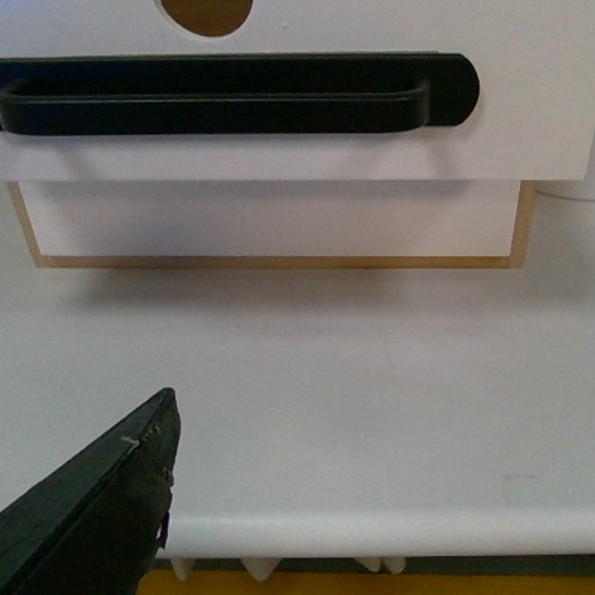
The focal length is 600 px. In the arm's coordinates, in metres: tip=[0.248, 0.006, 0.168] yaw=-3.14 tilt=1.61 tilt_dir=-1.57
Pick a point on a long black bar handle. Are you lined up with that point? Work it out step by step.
Long black bar handle: at (218, 95)
Going straight down, the gripper lands: below the picture
Error right in the picture ~ -0.064 m
Error up in the picture ~ 0.154 m
Picture right, in the arm's axes = (cos(yaw), sin(yaw)) = (cos(-3.14), sin(-3.14)) = (-1.000, -0.002)
Picture up, in the arm's axes = (-sin(yaw), cos(yaw)) = (0.002, -1.000)
Move = error right * picture right + error up * picture up = -0.064 * (-1.000, -0.002) + 0.154 * (0.002, -1.000) = (0.064, -0.154) m
Target = tip + move = (0.248, 0.006) + (0.064, -0.154) = (0.312, -0.148) m
Distance to move = sqrt(0.064**2 + (-0.154)**2) = 0.167 m
Lined up (within 0.02 m)? 0.167 >= 0.02, so no
